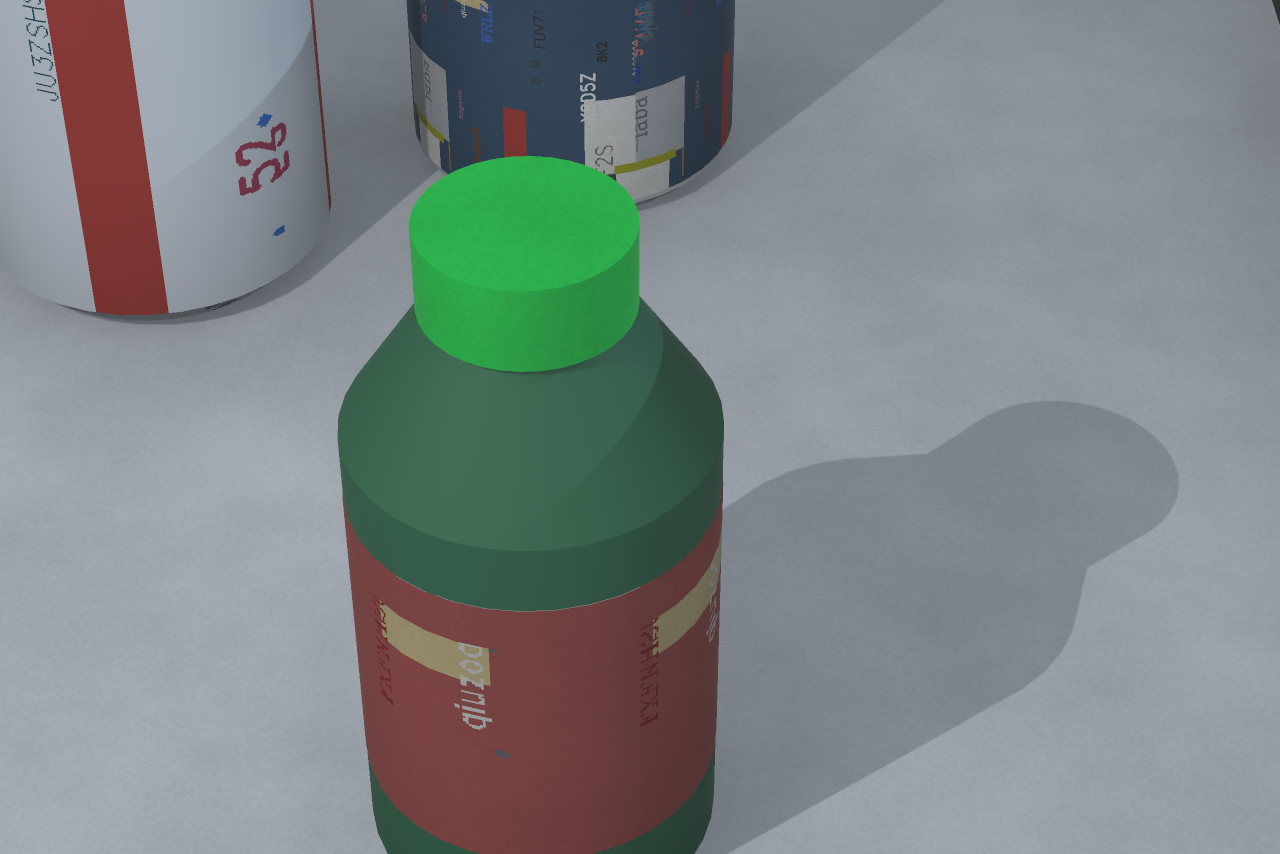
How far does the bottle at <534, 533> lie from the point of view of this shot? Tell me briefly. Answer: About 13.7 in from the camera.
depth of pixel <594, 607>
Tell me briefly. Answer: 14.0 in or so.
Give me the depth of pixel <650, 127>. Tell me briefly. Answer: 20.5 in.
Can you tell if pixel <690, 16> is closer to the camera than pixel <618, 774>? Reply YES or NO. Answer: NO
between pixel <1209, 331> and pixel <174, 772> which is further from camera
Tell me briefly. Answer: That would be pixel <1209, 331>.
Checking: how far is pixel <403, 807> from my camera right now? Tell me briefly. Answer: Looks like 15.5 in.
